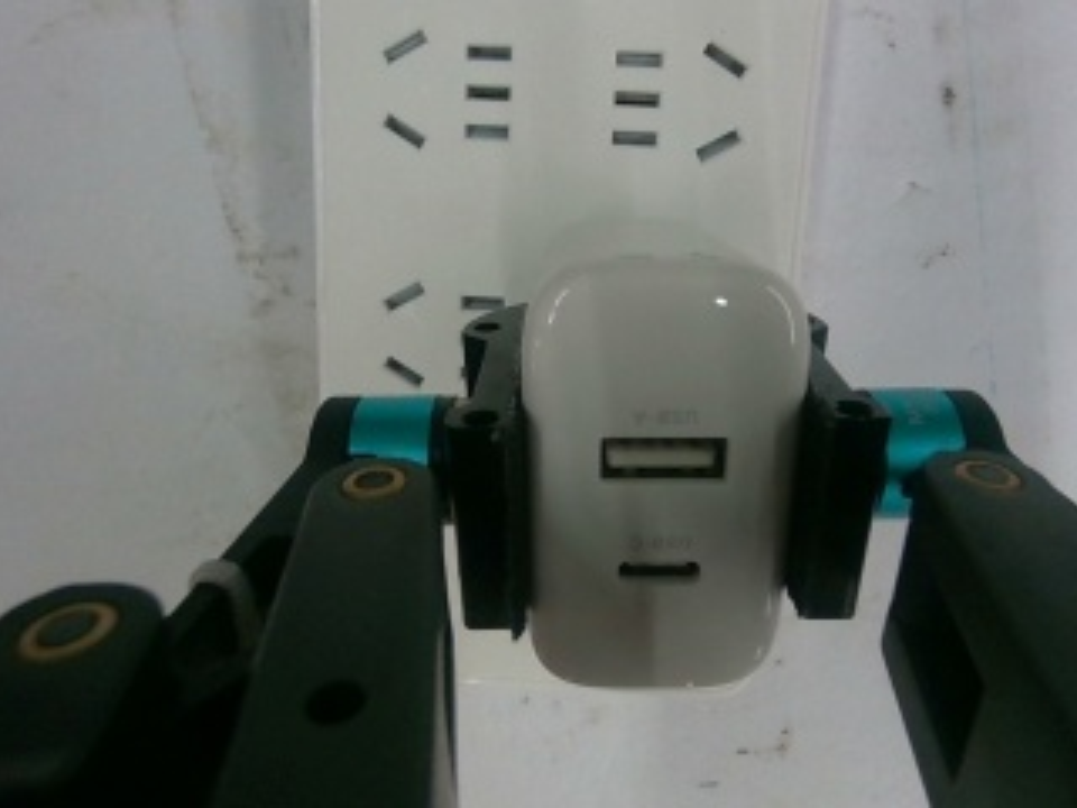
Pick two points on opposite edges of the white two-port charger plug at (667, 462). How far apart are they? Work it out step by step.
Real size: about 3.3 cm
Opposite edges: (533, 462), (792, 462)
Size in the image = 792 - 533 = 259 px
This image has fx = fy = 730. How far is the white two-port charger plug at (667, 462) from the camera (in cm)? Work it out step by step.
Depth = focal length * real size / size in the image = 730 * 3.3 / 259 = 9.3 cm
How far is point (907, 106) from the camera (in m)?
0.147
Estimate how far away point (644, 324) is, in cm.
8.7
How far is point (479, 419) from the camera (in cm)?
8.8
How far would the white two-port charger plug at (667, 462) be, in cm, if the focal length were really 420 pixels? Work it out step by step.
Depth = focal length * real size / size in the image = 420 * 3.3 / 259 = 5.4 cm
